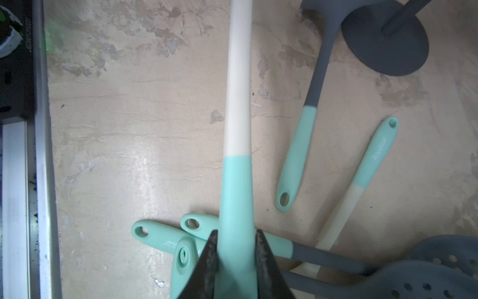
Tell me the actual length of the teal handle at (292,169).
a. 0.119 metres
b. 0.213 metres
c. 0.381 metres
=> a.
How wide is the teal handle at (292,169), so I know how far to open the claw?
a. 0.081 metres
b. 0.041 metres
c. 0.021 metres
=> c.
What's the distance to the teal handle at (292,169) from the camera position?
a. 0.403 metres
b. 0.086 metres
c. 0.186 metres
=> c.
